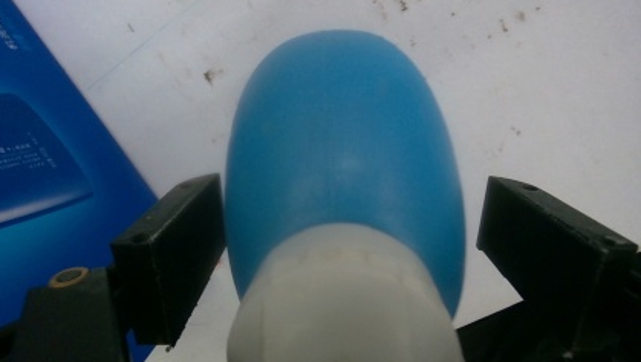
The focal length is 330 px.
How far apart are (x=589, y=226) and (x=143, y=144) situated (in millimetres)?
249

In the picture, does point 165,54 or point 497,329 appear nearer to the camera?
point 165,54

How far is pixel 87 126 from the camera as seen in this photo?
0.216 metres

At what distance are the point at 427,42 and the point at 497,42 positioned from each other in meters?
0.042

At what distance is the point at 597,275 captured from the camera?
0.215 feet

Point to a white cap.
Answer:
(343, 304)

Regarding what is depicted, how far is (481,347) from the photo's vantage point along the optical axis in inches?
10.45

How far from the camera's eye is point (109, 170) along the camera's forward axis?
0.705 feet

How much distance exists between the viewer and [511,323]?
10.11 inches

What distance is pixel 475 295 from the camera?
252mm

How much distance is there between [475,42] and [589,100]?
82 mm

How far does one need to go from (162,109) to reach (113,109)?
36mm

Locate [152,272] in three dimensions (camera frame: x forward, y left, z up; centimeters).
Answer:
(6.9, 3.5, -1.9)

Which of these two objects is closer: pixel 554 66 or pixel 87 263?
pixel 87 263

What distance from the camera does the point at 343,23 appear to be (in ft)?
0.669

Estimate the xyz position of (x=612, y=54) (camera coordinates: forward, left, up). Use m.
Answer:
(0.198, -0.175, 0.076)

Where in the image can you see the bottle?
(343, 151)

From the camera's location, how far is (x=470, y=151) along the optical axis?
0.724ft

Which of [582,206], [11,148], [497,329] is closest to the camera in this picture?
[11,148]
